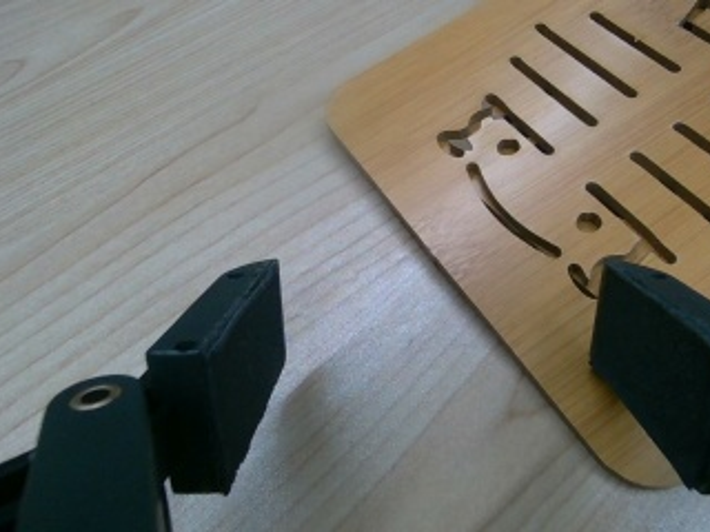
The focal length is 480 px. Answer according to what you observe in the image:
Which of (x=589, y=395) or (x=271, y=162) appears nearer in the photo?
(x=589, y=395)

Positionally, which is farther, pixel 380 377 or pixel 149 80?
pixel 149 80

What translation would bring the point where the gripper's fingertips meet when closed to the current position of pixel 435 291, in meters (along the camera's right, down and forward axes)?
(0.003, 0.000, 0.012)

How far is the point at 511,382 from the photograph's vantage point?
0.356ft

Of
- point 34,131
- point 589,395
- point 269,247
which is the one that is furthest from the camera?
point 34,131

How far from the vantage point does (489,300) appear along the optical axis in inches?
4.62

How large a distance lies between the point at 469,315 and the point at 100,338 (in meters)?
0.093

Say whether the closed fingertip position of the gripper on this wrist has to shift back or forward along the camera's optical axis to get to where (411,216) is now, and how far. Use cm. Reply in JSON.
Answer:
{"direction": "forward", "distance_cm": 2.1}

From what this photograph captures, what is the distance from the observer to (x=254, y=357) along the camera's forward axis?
78 millimetres

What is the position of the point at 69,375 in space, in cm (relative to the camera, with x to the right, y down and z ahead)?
(-6.8, 2.6, 12.0)

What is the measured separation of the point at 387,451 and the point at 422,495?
11mm

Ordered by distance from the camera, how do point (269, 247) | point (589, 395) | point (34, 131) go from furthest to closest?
point (34, 131) > point (269, 247) > point (589, 395)

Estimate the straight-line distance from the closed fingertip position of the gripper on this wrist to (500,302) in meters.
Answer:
0.018

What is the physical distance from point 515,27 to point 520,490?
14.0 cm

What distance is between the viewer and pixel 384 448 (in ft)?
0.341

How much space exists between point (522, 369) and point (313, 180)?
82 mm

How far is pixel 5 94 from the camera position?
0.610 ft

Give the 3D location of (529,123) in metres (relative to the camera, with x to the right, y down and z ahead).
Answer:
(0.050, -0.041, 0.133)

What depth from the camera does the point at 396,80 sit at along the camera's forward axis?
152 millimetres

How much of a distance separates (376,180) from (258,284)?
2.71 inches

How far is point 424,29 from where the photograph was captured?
0.187 meters

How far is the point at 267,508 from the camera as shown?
3.93 inches

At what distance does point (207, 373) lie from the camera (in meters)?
0.063

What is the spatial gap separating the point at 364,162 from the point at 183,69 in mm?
91

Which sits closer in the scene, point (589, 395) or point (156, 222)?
point (589, 395)

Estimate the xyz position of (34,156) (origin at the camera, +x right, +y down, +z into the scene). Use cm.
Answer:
(-10.5, -3.6, 16.5)

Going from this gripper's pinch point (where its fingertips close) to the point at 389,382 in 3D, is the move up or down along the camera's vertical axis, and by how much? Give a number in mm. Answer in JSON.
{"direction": "down", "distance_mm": 21}
